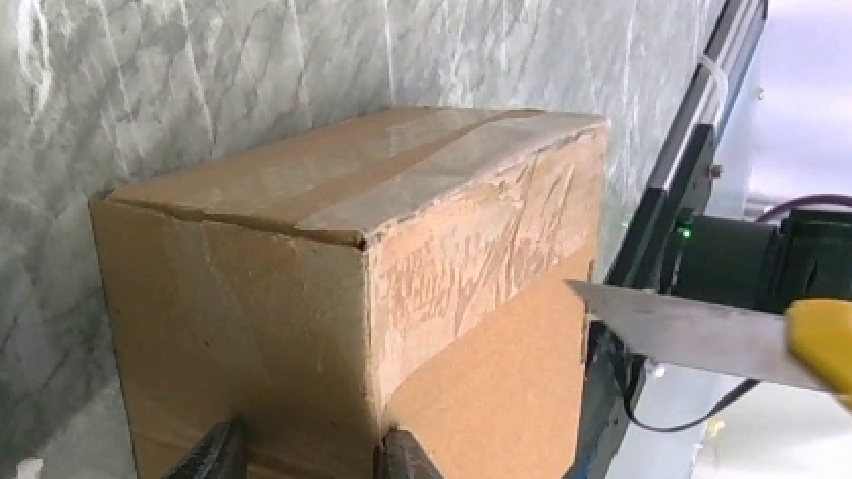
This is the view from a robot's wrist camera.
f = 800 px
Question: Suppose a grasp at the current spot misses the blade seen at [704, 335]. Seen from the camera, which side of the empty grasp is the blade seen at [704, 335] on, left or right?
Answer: right

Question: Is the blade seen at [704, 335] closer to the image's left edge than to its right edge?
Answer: no

